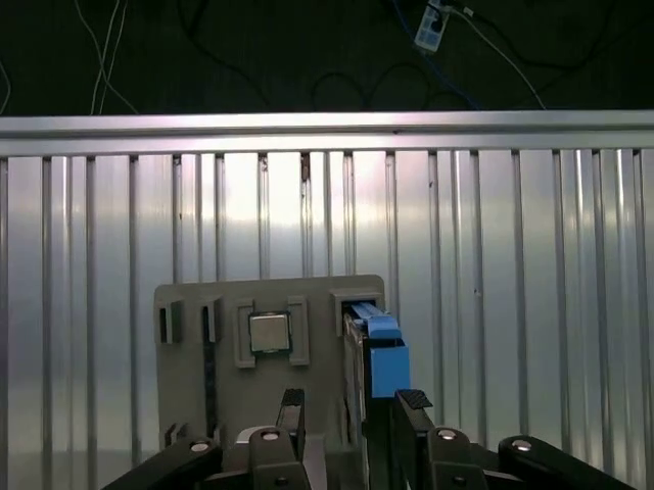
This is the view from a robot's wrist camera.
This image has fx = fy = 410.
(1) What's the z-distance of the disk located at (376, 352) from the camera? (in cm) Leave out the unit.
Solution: 21.4
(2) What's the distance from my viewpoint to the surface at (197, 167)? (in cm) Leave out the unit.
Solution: 37.8
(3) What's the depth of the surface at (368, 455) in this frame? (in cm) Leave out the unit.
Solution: 21.7
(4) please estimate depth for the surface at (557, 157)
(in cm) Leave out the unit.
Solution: 38.8
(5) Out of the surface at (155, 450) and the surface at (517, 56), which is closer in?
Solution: surface at (155, 450)
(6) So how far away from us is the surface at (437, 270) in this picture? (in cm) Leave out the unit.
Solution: 38.0
